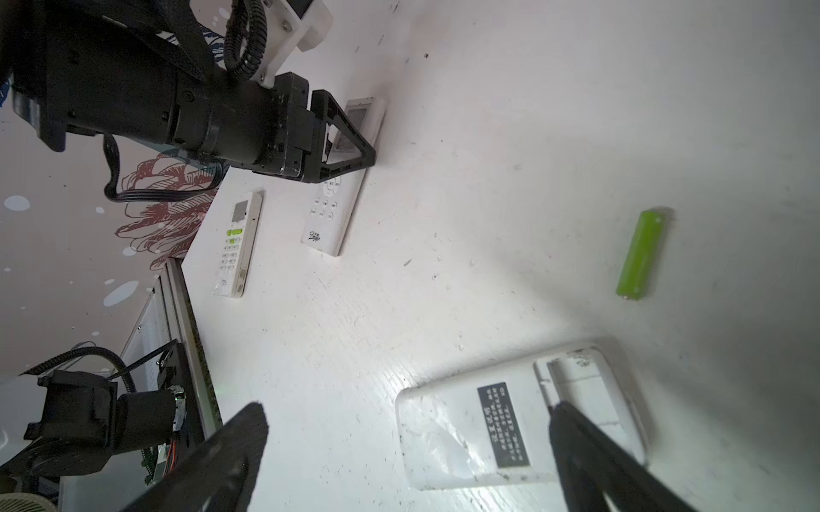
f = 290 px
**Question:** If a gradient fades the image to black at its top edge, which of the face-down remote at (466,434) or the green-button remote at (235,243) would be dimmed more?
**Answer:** the green-button remote

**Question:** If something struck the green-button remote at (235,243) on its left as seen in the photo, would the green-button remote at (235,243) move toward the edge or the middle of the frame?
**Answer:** the middle

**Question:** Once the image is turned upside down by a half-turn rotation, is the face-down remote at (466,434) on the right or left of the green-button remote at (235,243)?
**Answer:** left

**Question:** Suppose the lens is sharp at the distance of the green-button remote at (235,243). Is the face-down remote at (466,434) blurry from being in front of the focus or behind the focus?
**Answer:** in front of the focus

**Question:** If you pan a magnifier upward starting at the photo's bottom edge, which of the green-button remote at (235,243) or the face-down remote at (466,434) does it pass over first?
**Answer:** the face-down remote

